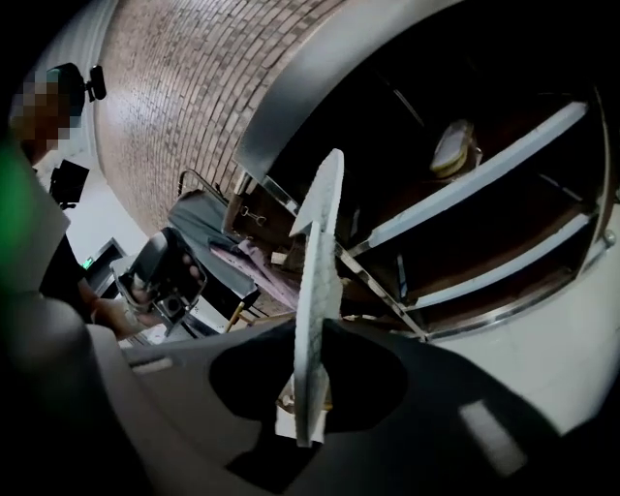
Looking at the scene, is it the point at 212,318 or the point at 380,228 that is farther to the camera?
the point at 212,318

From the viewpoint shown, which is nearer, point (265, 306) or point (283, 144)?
point (283, 144)

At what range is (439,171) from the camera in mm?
212

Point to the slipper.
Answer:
(452, 149)

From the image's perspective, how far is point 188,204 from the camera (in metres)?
0.58

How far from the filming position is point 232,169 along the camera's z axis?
73.4cm

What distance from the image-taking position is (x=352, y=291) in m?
0.42

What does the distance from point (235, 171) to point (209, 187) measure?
0.22 meters

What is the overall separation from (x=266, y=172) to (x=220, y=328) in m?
2.68

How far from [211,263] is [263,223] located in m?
0.36

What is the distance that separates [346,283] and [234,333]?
36.3 cm

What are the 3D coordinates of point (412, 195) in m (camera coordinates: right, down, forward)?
(0.205, -0.108, 0.256)

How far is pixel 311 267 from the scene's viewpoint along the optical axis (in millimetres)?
100

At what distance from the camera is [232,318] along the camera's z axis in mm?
770

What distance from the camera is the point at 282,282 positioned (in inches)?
24.82

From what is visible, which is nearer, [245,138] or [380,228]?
[245,138]

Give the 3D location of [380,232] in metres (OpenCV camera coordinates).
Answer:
(0.135, -0.029, 0.273)

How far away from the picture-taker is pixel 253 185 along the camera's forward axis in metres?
0.29
